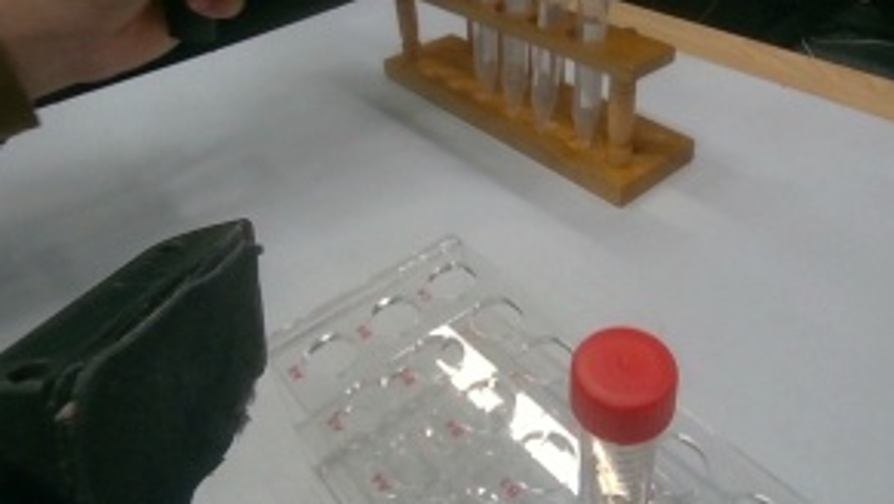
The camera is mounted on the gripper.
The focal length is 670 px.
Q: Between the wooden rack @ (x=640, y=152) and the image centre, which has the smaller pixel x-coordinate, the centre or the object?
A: The centre.
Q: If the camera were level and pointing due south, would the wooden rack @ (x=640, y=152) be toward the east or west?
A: West.
